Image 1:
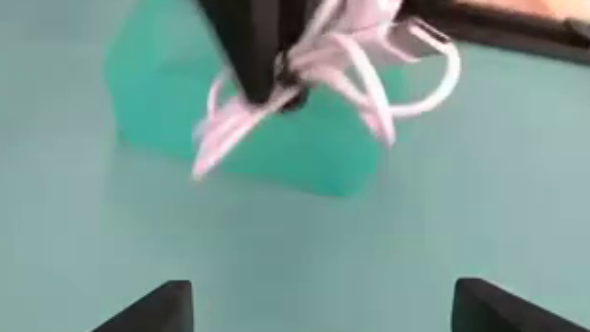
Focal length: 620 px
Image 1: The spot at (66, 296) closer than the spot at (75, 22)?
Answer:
yes
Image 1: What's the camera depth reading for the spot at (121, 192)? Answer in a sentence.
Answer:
The spot at (121, 192) sits about 14.9 inches away.
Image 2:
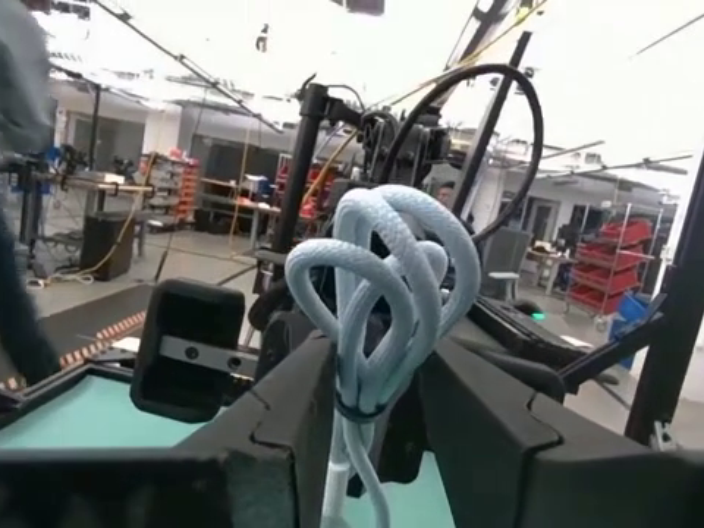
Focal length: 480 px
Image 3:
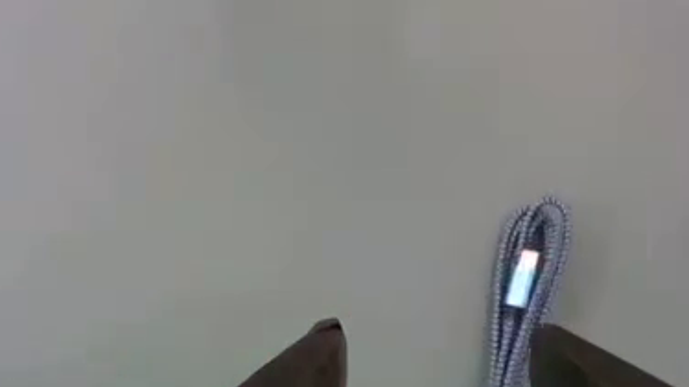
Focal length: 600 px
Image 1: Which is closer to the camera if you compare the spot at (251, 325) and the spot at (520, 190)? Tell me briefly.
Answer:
The spot at (251, 325), I think.
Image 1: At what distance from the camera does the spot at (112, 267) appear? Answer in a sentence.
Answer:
It's about 13.3 inches away.
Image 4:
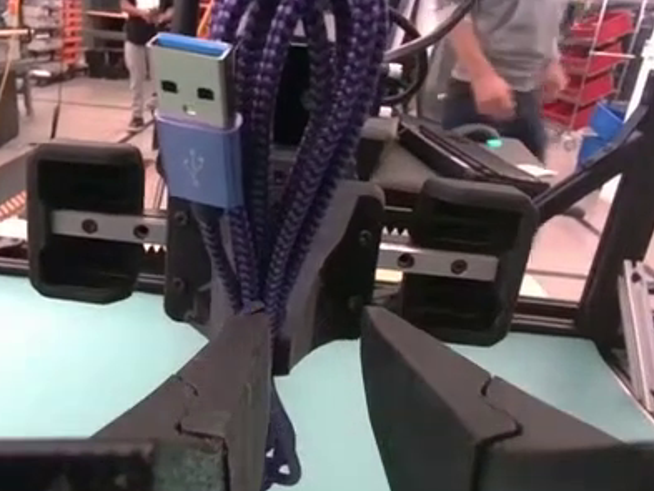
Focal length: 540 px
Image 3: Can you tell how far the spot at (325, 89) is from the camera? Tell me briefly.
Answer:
Depth: 9.7 inches.
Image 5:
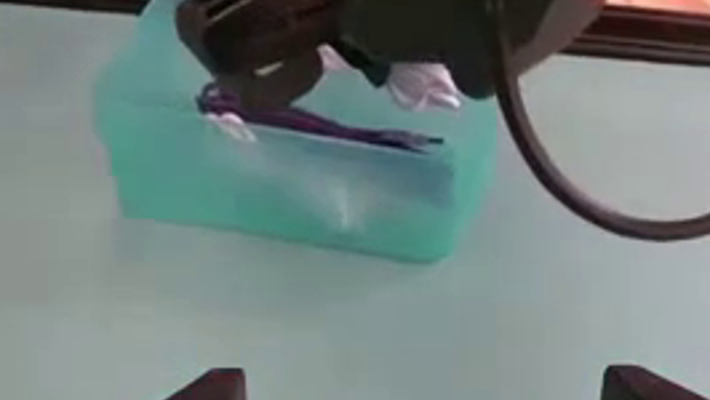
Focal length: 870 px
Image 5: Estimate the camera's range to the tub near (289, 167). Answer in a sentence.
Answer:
The depth is 15.1 inches.
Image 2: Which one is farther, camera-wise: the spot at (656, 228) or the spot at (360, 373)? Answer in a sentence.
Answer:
The spot at (656, 228) is the more distant one.
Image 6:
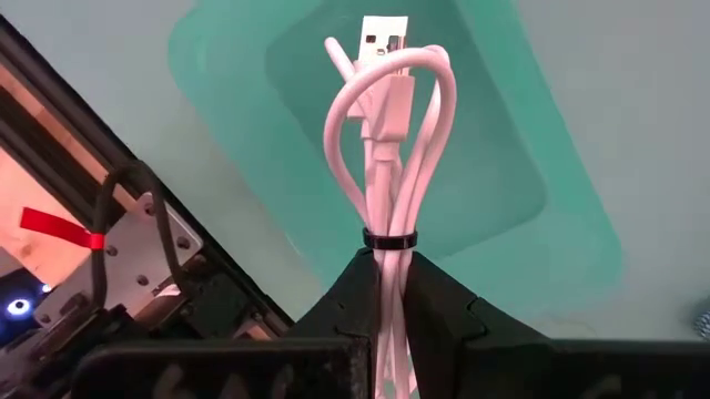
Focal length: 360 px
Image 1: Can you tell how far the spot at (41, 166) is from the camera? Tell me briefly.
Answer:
14.9 inches or so.
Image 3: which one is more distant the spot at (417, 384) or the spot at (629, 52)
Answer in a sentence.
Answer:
The spot at (629, 52) is more distant.
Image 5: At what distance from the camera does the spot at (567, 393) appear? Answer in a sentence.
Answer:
The depth is 14.1 inches.
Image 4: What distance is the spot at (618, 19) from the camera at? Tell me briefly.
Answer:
Roughly 175.0 inches from the viewpoint.
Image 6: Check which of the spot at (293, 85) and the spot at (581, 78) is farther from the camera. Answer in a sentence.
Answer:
My answer is the spot at (293, 85).
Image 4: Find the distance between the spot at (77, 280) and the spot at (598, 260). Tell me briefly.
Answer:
Straight line: 21.4 inches.
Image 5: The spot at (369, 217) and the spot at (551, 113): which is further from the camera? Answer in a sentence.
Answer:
The farther one is the spot at (551, 113).
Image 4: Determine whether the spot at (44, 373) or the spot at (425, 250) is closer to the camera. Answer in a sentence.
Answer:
The spot at (425, 250) is nearer the lens.
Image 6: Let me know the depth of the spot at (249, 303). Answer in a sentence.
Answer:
It's roughly 9.9 inches from the lens.
